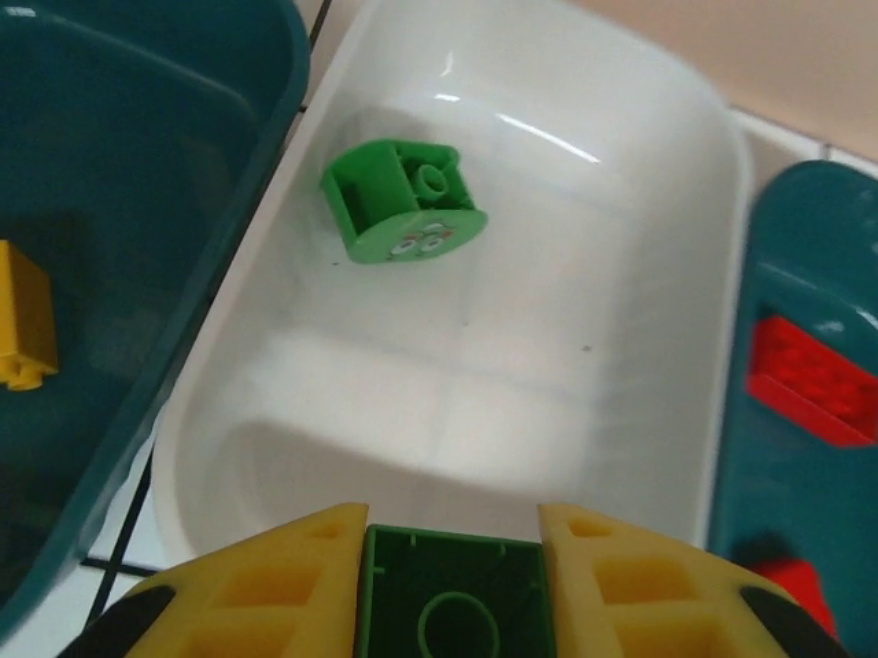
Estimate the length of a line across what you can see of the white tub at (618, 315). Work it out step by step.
Real size ≈ 17.3 cm
Edges: (225, 281), (737, 281)
Size in pixels = 737 − 225 = 512 px
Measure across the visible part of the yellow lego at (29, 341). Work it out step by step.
Real size ≈ 4.5 cm
Edges: (29, 259), (29, 390)
Size in pixels = 390 − 259 = 131 px
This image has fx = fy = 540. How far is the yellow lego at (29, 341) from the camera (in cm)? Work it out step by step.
Distance = focal length × real size ÷ size in pixels = 540 × 4.5 ÷ 131 = 18.5 cm
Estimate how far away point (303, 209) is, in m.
0.190
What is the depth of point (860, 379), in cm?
24.7
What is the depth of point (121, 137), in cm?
22.1
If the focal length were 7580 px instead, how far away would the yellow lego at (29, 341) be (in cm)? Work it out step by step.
Distance = focal length × real size ÷ size in pixels = 7580 × 4.5 ÷ 131 = 260.4 cm
